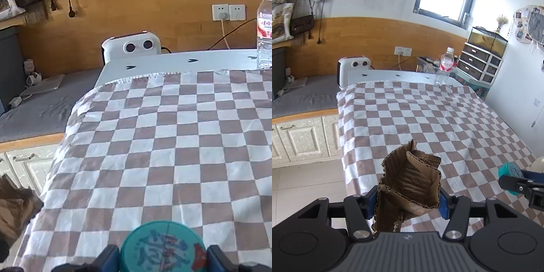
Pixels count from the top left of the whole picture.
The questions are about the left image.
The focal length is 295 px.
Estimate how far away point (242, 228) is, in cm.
33.2
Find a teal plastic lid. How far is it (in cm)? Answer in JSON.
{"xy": [163, 270], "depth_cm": 12.5}
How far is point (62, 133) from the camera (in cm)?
101.9
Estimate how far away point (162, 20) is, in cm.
129.6
